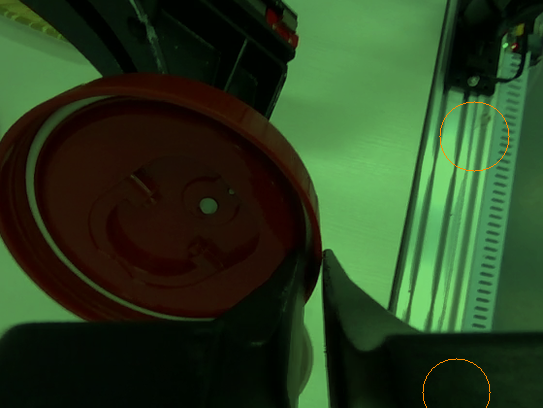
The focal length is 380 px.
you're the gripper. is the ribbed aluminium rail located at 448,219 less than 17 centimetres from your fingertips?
No.
